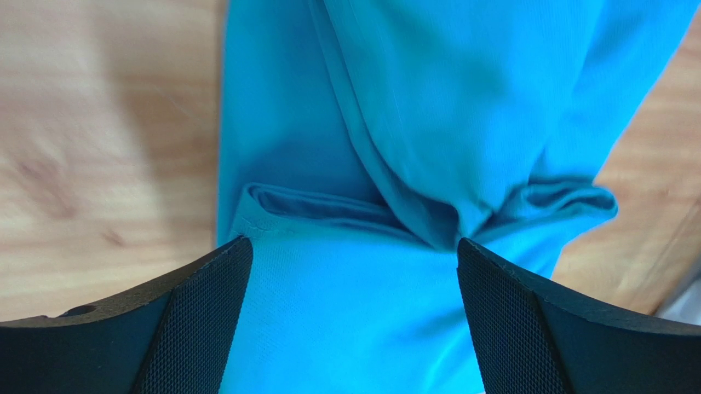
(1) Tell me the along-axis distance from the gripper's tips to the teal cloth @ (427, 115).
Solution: 4.8 centimeters
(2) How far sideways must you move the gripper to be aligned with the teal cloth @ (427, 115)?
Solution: 3.2 centimeters right
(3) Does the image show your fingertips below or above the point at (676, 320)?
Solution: above
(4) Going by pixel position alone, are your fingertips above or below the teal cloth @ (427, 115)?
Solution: below
